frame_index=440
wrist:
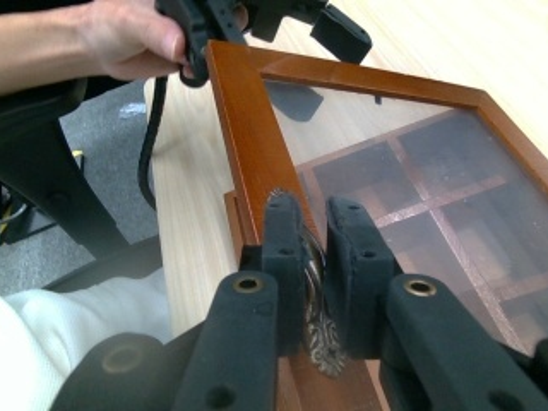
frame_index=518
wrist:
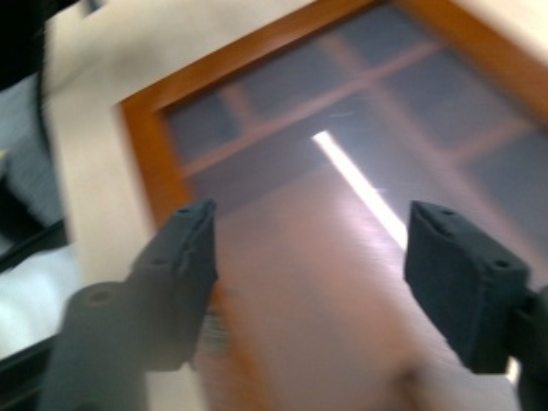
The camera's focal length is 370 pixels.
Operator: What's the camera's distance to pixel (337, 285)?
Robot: Approximately 20.0 centimetres
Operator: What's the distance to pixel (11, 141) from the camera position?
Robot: Approximately 164.3 centimetres
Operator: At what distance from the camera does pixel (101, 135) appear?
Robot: Approximately 30.2 centimetres
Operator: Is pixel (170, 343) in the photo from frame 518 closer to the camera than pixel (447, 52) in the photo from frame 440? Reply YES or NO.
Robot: YES
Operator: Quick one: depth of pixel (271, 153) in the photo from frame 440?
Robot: Approximately 16.2 centimetres
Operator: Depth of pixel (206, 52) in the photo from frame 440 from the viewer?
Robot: Approximately 19.8 centimetres
